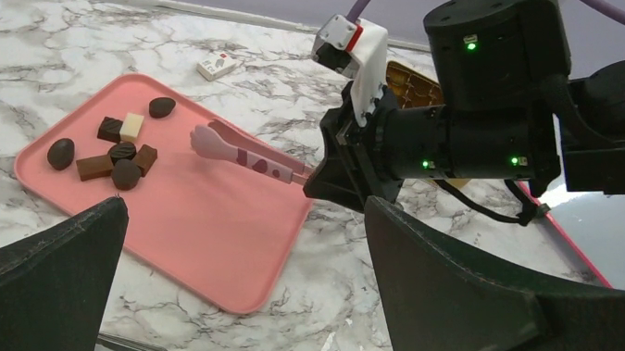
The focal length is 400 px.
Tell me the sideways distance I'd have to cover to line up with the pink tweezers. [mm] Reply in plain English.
For the pink tweezers: 38 mm left.

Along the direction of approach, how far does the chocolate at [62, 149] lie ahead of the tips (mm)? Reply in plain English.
202 mm.

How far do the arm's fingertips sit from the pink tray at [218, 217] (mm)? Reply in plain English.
About 321 mm from the pink tray.

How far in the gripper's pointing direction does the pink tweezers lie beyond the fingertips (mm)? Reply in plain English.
209 mm along the approach axis.

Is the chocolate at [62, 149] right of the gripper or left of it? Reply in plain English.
Left, that's it.

